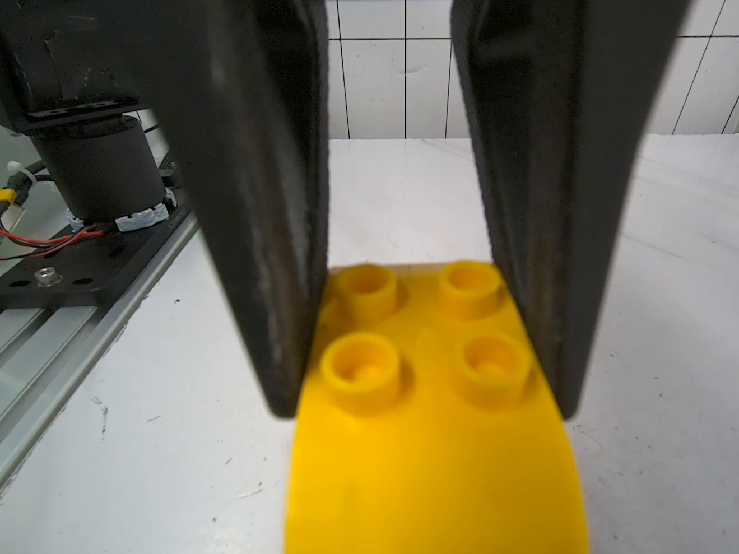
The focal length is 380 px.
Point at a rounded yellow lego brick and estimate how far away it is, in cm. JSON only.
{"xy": [359, 363], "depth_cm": 6.0}
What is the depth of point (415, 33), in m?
0.477
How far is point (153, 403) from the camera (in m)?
0.169
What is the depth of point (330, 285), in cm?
7.2
